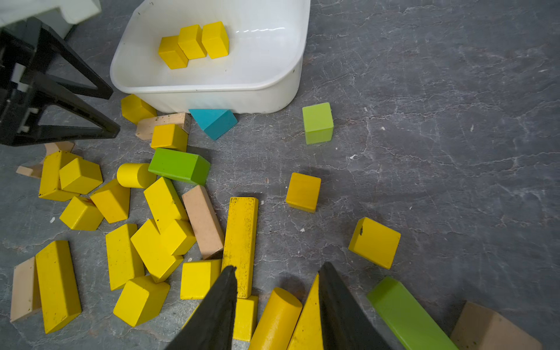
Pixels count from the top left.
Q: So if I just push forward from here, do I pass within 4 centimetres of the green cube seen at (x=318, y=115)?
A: no
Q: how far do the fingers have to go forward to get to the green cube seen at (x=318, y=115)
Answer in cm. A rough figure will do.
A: The green cube seen at (x=318, y=115): 15 centimetres.
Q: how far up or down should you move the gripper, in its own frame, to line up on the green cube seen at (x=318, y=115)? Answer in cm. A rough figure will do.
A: The up/down move of the end effector in its own frame that lines it up with the green cube seen at (x=318, y=115) is 4 centimetres up.
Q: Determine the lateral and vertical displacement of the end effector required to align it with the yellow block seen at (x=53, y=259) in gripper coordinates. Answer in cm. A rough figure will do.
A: It's 27 centimetres to the left and 11 centimetres down in the gripper's frame.
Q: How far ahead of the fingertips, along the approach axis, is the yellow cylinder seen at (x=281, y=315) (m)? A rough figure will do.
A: 0.04 metres in the pointing direction.
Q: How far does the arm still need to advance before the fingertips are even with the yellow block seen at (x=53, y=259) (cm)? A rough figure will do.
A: That'd be 10 centimetres.
